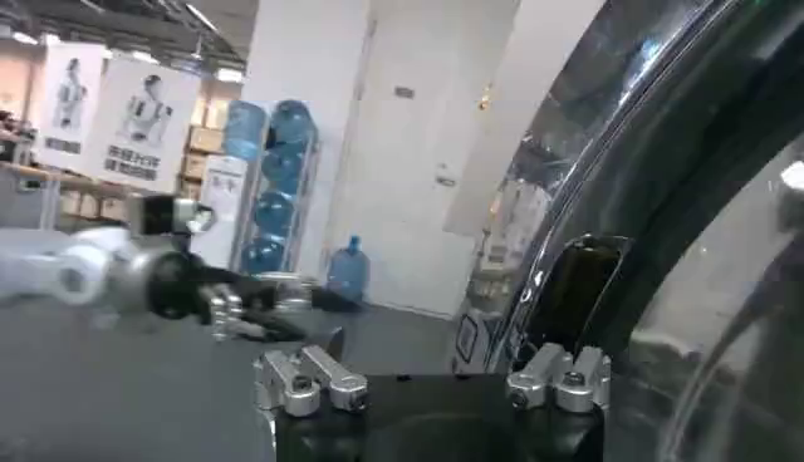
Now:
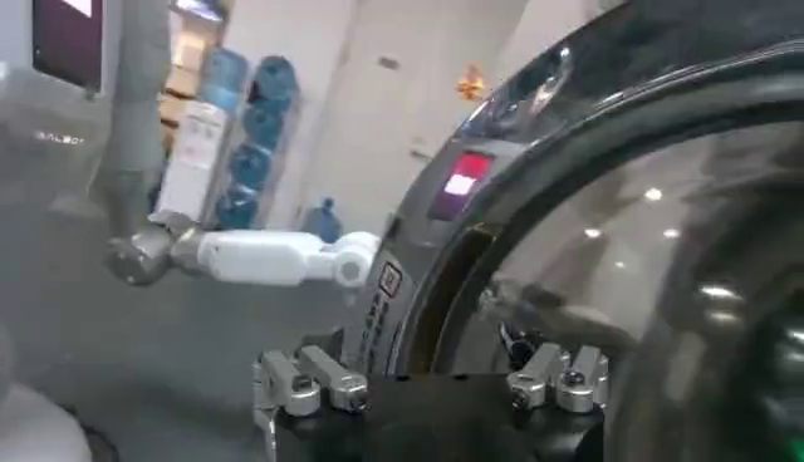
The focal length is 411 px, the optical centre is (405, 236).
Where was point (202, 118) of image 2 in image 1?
[223, 170]
